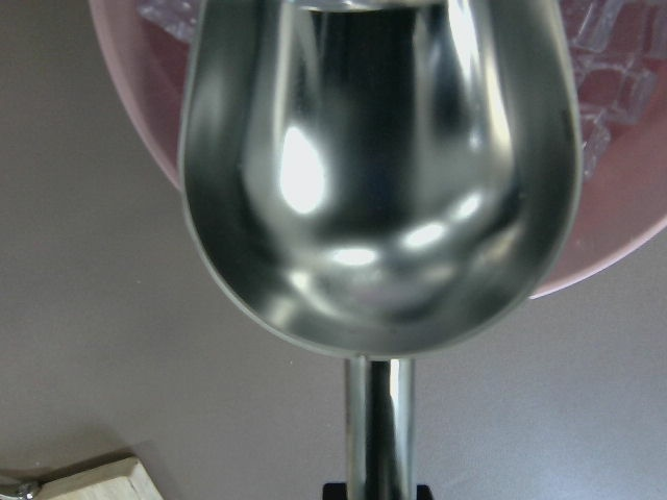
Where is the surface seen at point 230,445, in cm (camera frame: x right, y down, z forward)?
(-6.2, 11.7, 28.6)

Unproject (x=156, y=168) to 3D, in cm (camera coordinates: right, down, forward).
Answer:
(-8.6, -3.9, 23.3)

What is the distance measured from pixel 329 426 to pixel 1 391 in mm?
185

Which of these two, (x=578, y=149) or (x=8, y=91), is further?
(x=8, y=91)

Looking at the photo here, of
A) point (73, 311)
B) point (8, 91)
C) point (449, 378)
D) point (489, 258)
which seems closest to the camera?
point (489, 258)

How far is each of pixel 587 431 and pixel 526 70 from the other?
0.836 ft

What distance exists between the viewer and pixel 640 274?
0.869 feet

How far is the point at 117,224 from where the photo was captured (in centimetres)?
24.1

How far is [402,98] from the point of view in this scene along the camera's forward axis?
131 millimetres

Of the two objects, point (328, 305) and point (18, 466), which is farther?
point (18, 466)

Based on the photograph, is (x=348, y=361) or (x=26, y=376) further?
(x=26, y=376)

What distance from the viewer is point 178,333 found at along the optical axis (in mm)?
261

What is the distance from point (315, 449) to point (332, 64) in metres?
0.234

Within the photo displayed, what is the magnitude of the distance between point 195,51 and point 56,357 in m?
0.210

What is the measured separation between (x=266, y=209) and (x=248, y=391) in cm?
17.4

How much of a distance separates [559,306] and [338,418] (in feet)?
0.463

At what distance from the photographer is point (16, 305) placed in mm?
251

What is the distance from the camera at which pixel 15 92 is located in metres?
0.219

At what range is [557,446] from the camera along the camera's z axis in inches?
11.79

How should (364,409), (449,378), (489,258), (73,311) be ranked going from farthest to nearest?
(449,378) > (73,311) > (489,258) > (364,409)

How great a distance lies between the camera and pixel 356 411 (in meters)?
0.108

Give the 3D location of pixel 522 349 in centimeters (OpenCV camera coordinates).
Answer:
(10.8, 5.8, 27.6)

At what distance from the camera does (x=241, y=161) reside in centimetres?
13.0
